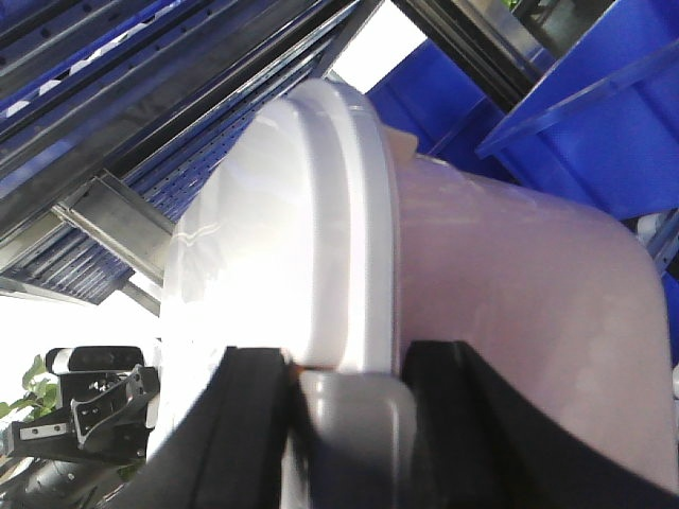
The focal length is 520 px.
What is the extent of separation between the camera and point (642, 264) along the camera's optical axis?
0.143 metres

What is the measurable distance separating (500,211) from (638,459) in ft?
0.225

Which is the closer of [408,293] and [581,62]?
[408,293]

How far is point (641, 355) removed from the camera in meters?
0.135

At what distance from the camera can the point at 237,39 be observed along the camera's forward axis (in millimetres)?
570

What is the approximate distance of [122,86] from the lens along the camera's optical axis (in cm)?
52.1

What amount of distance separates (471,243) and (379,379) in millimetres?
47

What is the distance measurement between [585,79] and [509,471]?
78.2cm

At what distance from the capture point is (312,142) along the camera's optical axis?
0.111 meters

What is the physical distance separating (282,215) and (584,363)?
0.088 meters

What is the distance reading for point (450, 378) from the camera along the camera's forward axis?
0.312 ft

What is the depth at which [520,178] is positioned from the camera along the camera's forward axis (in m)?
0.747

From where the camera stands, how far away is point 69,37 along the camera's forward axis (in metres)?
0.414

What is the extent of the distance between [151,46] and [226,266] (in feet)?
1.470

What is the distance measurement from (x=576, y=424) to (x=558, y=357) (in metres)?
0.020

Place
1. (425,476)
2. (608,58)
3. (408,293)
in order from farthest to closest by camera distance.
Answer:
1. (608,58)
2. (408,293)
3. (425,476)

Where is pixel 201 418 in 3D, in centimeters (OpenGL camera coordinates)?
(-2.2, -2.9, -8.3)

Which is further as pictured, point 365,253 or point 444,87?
point 444,87

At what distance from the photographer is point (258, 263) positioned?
12.4 cm

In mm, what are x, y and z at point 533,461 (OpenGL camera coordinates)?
(26, -30, -70)

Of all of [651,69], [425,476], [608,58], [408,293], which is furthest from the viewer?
[608,58]

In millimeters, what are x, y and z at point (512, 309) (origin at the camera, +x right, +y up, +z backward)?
(43, -18, -131)

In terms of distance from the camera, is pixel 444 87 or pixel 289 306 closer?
pixel 289 306
